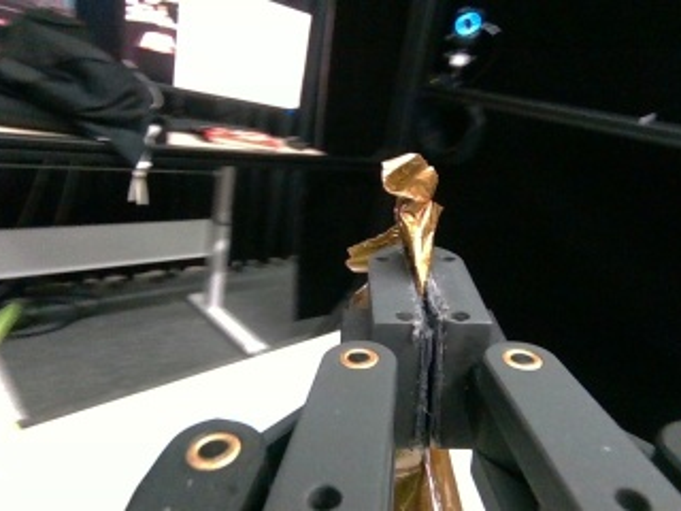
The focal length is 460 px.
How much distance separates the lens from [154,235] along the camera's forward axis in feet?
5.503

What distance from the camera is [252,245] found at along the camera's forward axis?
2.333 metres

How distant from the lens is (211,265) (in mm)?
1819

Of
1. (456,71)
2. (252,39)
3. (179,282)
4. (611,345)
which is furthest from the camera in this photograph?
(179,282)

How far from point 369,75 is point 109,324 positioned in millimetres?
1253

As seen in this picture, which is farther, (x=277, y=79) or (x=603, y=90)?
(x=277, y=79)

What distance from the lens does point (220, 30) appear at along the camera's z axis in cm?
152.3

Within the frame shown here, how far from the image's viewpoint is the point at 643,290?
1.075 m

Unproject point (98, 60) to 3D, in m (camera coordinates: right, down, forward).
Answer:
(-0.507, -0.410, 1.001)

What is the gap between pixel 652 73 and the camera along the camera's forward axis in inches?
39.92

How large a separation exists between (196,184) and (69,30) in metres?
0.851

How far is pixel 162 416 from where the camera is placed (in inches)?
16.18

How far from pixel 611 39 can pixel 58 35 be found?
1258mm

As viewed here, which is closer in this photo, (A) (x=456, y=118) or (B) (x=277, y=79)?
(A) (x=456, y=118)

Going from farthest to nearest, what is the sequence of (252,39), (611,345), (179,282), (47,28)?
(179,282)
(252,39)
(611,345)
(47,28)

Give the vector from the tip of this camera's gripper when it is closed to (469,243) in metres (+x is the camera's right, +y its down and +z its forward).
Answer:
(0.392, -0.045, 1.331)

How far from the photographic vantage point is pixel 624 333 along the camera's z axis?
1.114m

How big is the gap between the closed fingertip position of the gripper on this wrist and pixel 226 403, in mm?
372

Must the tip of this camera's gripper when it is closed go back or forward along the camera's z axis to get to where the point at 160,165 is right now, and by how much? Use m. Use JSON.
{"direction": "forward", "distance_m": 0.913}

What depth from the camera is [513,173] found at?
131.3 cm

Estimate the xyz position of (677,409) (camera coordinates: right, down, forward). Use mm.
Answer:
(798, 365, 1034)

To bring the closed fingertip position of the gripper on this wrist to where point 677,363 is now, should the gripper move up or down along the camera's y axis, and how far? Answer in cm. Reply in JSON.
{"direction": "down", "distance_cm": 24.5}

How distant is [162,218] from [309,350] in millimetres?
1485

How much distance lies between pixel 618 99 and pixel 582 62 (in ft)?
0.457

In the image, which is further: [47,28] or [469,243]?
[469,243]

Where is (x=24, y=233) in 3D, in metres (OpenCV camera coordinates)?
(-0.923, -0.065, 1.407)

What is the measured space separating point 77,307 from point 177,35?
1035 mm
